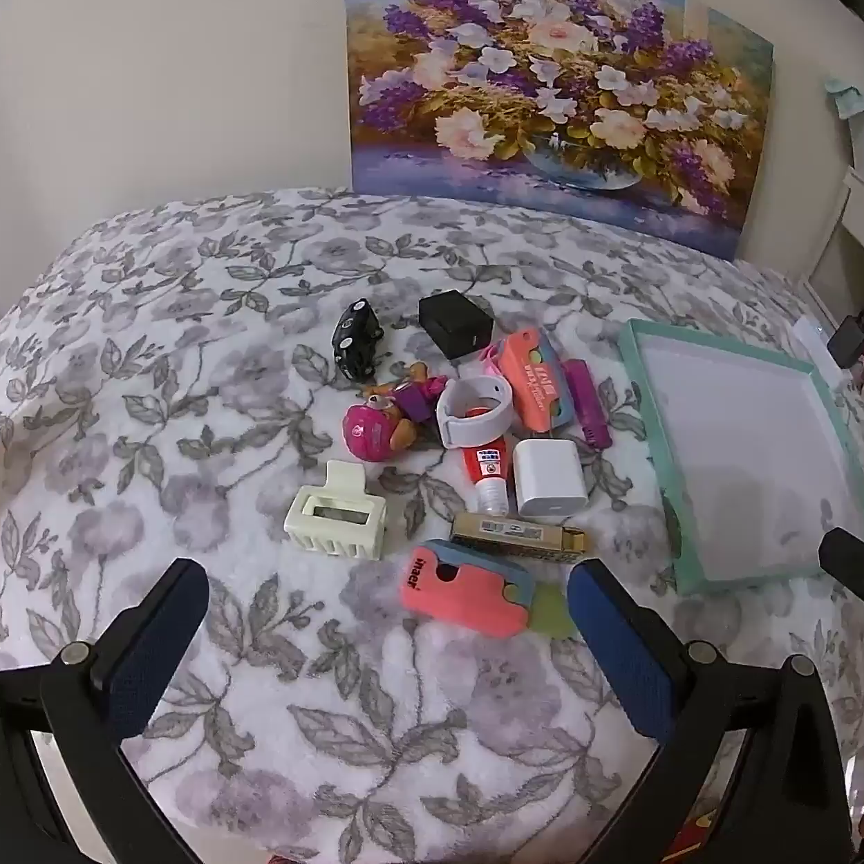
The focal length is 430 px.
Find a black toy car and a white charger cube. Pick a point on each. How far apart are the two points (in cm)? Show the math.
Black toy car: at (359, 328), depth: about 31.1 cm
White charger cube: at (551, 488), depth: about 23.5 cm
Gap across the image: about 16.2 cm
Depth gap = 31.1 - 23.5 = 7.6 cm
Straight-line distance = sqrt(gap across the image^2 + depth gap^2) = sqrt(16.2^2 + 7.6^2) = 17.9 cm
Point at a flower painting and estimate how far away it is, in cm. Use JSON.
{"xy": [489, 126], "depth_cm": 41.8}
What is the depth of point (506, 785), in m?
0.16
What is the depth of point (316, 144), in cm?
49.0
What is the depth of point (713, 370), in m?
0.32
